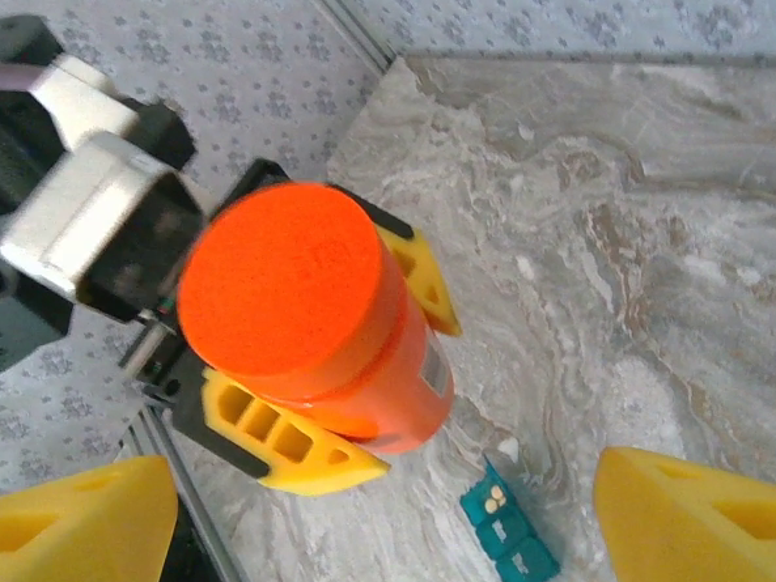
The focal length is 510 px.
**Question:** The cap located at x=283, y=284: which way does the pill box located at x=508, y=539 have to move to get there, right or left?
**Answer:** left

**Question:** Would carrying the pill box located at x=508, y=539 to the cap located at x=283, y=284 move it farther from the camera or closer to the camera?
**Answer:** closer

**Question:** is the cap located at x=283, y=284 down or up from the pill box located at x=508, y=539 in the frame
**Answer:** up

